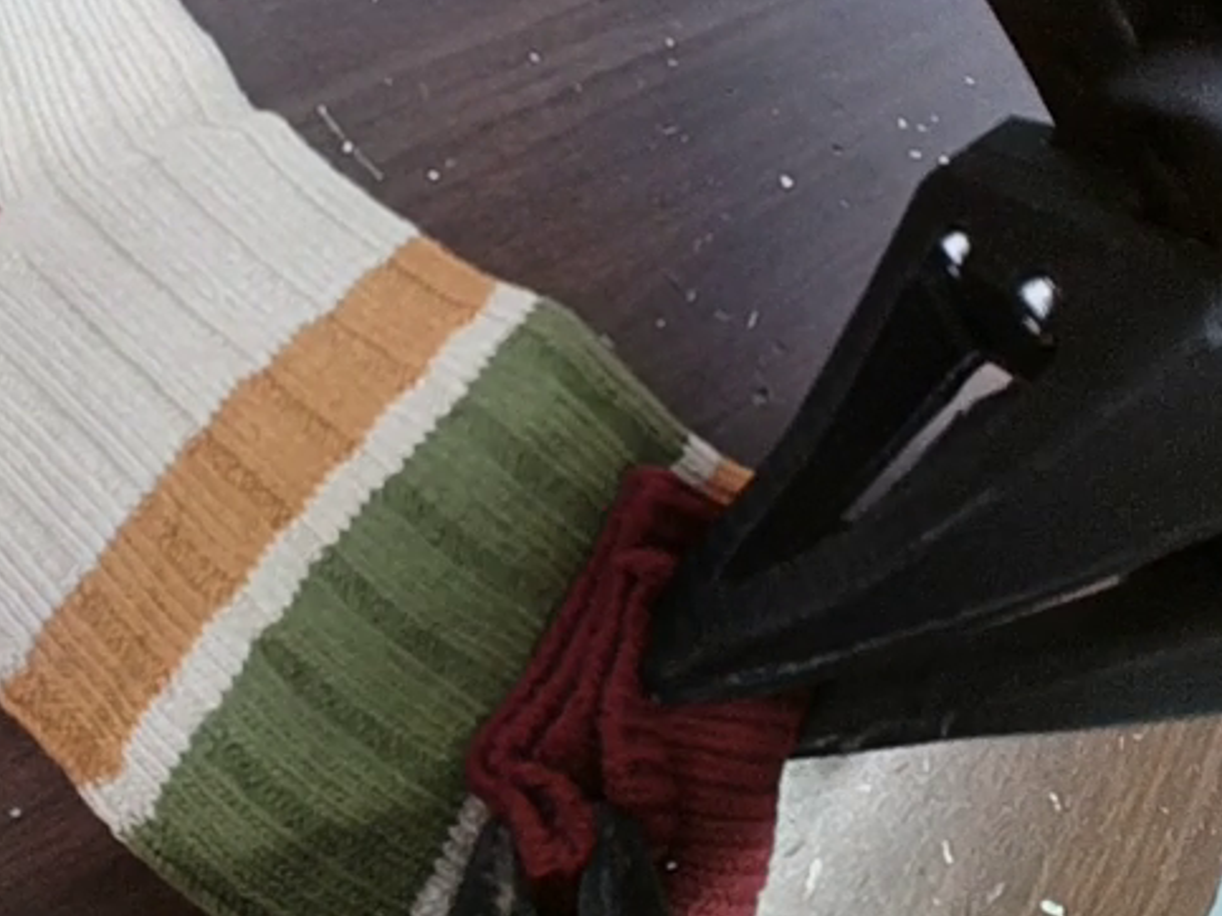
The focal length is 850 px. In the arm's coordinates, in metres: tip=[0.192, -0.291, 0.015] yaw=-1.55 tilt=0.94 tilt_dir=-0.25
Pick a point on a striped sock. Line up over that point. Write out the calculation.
Striped sock: pixel (241, 479)
Where the gripper would land: (557, 847)
Error right in the image ≈ -0.041 m
Error up in the image ≈ 0.041 m
Image right, in the arm's axes = (cos(yaw), sin(yaw)) = (cos(-1.55), sin(-1.55)) = (0.021, -1.000)
Image up, in the arm's axes = (-sin(yaw), cos(yaw)) = (1.000, 0.021)
Move = error right × image right + error up × image up = -0.041 × (0.021, -1.000) + 0.041 × (1.000, 0.021) = (0.040, 0.042) m
New position = tip + move = (0.192, -0.291) + (0.040, 0.042) = (0.232, -0.249) m
Distance to move = √(0.040² + 0.042²) = 0.058 m
Lined up to begin with (within 0.02 m)? 0.058 ≥ 0.02, so no
